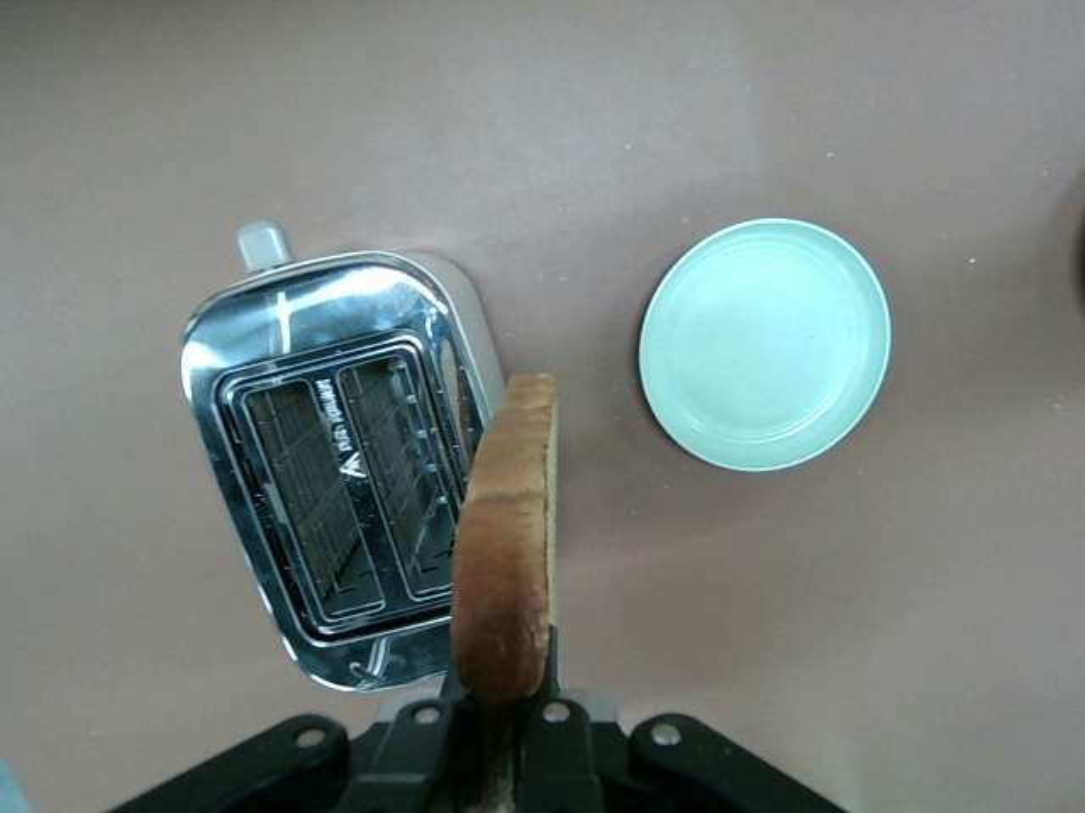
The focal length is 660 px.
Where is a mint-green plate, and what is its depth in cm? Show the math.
Location: (767, 326)
Endpoints: (673, 436), (857, 252)
Apparent span = sqrt((857 - 673)^2 + (436 - 252)^2) = 260 px
Real span: about 19.9 cm
Distance = focal length * real span / apparent span = 660 * 19.9 / 260 = 50.5 cm
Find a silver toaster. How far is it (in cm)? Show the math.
Location: (341, 376)
Endpoints: (287, 648), (366, 250)
Apparent span = sqrt((366 - 287)^2 + (648 - 250)^2) = 406 px
Real span: about 22.6 cm
Distance = focal length * real span / apparent span = 660 * 22.6 / 406 = 36.7 cm
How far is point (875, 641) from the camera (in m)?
0.60
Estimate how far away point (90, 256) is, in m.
0.49
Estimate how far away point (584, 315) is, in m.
0.52
